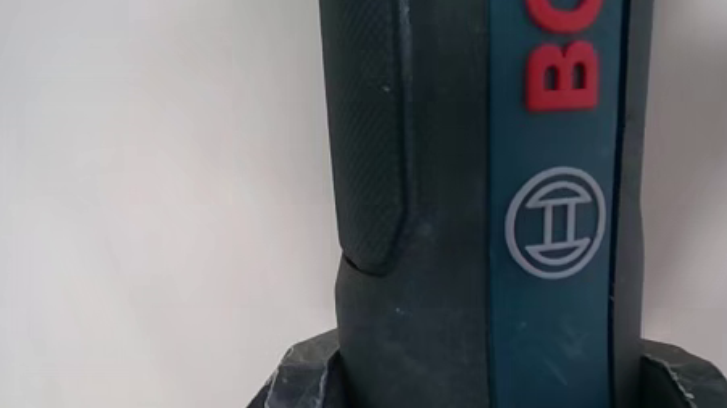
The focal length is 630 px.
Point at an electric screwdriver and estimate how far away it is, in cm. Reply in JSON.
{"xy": [487, 16], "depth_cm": 5.7}
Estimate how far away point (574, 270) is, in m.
0.065
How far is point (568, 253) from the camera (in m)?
0.065
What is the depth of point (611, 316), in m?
0.069
